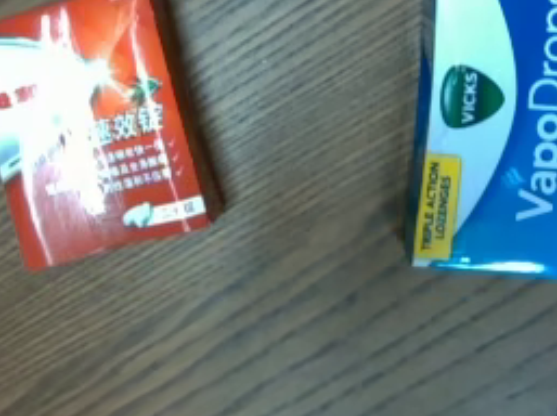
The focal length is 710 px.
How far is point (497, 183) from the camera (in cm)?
22.1
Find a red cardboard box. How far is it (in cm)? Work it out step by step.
Pixel: (81, 92)
Edge pixels: (60, 3), (123, 244)
Apparent size = sqrt((123 - 60)^2 + (244 - 3)^2) = 249 px
Real size ≈ 8.5 cm
Distance = focal length * real size / apparent size = 710 * 8.5 / 249 = 24.2 cm
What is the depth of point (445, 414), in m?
0.26
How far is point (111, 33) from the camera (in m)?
0.23
